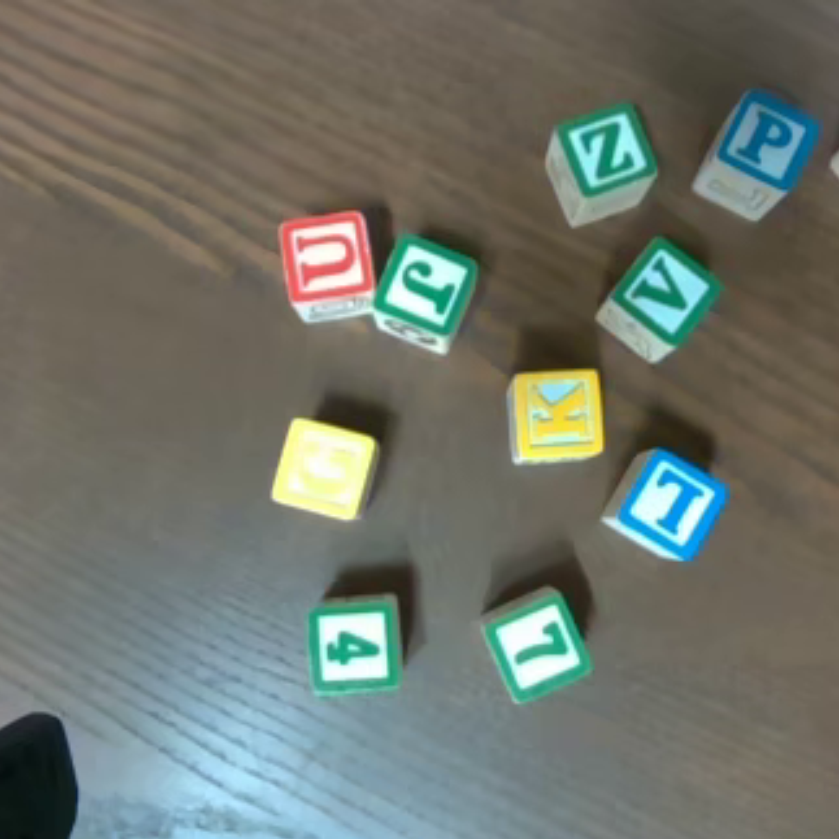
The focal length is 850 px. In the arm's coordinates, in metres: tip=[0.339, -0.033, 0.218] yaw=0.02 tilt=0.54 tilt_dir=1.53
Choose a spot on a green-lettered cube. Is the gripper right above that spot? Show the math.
Green-lettered cube: pixel (354, 627)
Spot straight below the gripper: (427, 608)
Offset right in the picture ≈ -0.025 m
Offset up in the picture ≈ -0.004 m
Picture right, in the arm's axes = (cos(yaw), sin(yaw)) = (cos(0.02), sin(0.02)) = (1.000, 0.020)
Picture up, in the arm's axes = (-sin(yaw), cos(yaw)) = (-0.020, 1.000)
Move = offset right · picture right + offset up · picture up = -0.025 · (1.000, 0.020) + (-0.004) · (-0.020, 1.000) = (-0.025, -0.005) m
Target = tip + move = (0.339, -0.033) + (-0.025, -0.005) = (0.314, -0.038) m
Length of the move = √((-0.025)² + (-0.005)²) = 0.025 m
Lined up (within 0.02 m)? 0.025 ≥ 0.02, so no
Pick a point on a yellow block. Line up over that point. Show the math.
Yellow block: pixel (325, 466)
Spot straight below the gripper: (427, 608)
Offset right in the picture ≈ -0.036 m
Offset up in the picture ≈ 0.051 m
Picture right, in the arm's axes = (cos(yaw), sin(yaw)) = (cos(0.02), sin(0.02)) = (1.000, 0.020)
Picture up, in the arm's axes = (-sin(yaw), cos(yaw)) = (-0.020, 1.000)
Move = offset right · picture right + offset up · picture up = -0.036 · (1.000, 0.020) + 0.051 · (-0.020, 1.000) = (-0.037, 0.050) m
Target = tip + move = (0.339, -0.033) + (-0.037, 0.050) = (0.302, 0.017) m
Length of the move = √((-0.037)² + 0.050²) = 0.062 m
Already lined up (within 0.02 m)? 0.062 ≥ 0.02, so no
